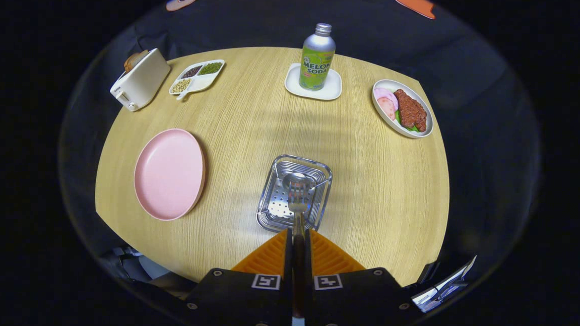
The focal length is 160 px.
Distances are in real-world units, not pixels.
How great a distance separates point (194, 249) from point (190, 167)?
0.642 feet

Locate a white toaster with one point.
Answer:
(140, 80)

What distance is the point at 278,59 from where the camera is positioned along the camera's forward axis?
1.312ft

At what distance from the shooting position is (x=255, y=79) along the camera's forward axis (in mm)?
371

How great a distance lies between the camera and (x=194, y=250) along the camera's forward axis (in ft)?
0.824

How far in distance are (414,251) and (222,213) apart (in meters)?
0.427

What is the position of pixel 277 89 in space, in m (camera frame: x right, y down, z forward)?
(-0.031, -0.203, 0.360)

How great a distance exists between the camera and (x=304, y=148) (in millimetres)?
314

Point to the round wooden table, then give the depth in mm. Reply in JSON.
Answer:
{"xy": [376, 189], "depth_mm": 289}

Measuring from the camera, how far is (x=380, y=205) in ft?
0.914

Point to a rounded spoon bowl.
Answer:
[296, 179]

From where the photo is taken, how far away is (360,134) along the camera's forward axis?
0.324 metres

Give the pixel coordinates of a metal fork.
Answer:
(298,202)

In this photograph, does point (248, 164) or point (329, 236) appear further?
point (248, 164)

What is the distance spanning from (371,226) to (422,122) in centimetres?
32.2

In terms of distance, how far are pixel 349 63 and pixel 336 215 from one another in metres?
0.488

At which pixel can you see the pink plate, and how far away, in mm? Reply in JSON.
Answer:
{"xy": [169, 174], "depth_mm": 288}

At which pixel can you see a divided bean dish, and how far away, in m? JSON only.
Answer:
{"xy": [198, 77], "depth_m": 0.358}

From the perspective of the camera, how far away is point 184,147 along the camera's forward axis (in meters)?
0.302

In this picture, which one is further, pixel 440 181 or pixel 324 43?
pixel 440 181

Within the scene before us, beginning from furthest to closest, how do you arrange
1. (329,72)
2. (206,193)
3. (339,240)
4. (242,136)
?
(329,72) → (242,136) → (206,193) → (339,240)

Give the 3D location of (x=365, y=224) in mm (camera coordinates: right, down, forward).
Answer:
(141, 133, 268)

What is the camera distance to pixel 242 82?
14.53 inches
